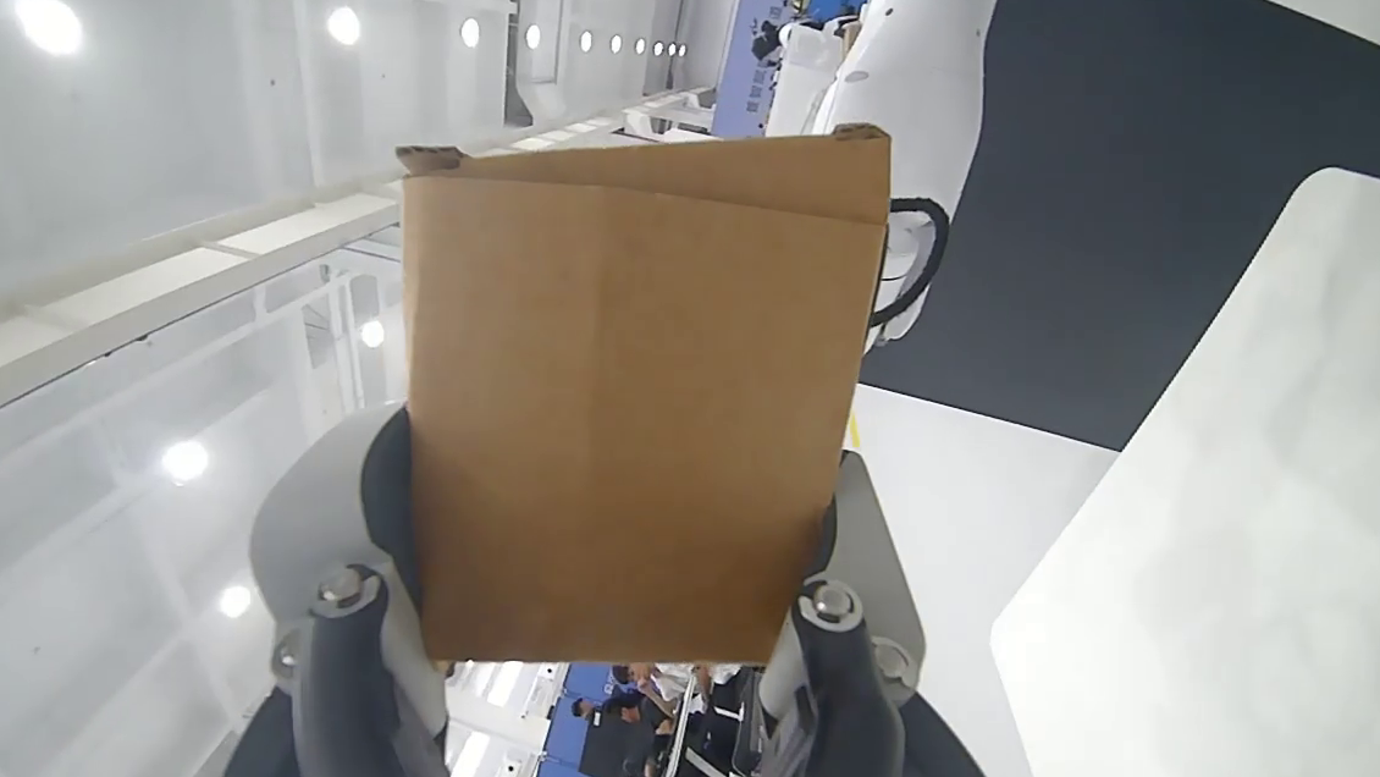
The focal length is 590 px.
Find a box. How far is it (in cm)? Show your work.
Position in the image: (638, 332)
Endpoints: (409, 410), (852, 392)
Span in pixels = √((852 − 409)² + (410 − 392)²) = 443 px
True span ≈ 7.8 cm
Distance = focal length × true span ÷ span in pixels = 590 × 7.8 ÷ 443 = 10.4 cm
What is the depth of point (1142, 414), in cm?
105.5
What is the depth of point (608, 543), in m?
0.107
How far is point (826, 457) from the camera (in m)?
0.105
